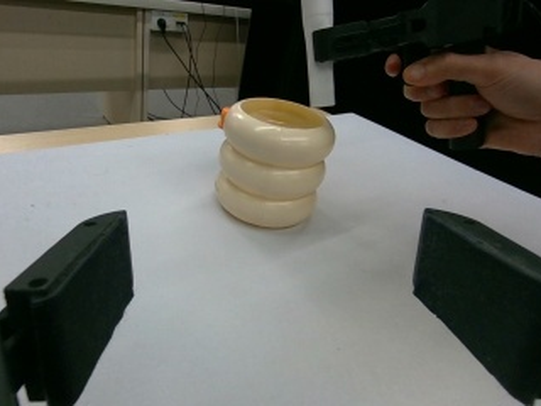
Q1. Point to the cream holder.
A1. [274, 159]

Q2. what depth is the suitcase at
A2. No suitcase in view, so I can't say.

